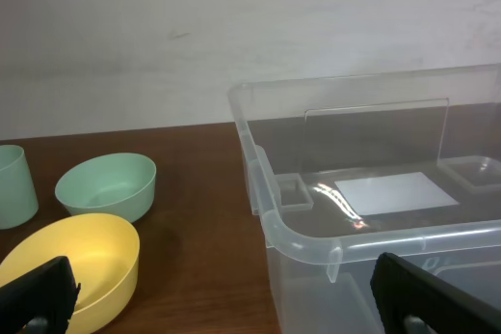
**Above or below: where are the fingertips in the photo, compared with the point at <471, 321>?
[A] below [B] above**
B

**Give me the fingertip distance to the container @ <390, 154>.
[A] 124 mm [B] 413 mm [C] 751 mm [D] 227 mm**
B

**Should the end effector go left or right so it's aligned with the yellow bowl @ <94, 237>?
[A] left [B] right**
A

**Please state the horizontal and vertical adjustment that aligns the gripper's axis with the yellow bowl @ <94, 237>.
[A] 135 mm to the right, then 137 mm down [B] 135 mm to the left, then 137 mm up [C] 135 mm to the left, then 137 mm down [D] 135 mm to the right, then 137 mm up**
C

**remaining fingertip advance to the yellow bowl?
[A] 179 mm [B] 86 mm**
A

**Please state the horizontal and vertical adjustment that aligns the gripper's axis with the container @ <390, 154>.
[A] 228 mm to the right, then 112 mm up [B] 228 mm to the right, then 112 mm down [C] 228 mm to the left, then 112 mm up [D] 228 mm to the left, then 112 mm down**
B

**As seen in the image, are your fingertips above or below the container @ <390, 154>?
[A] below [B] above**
A

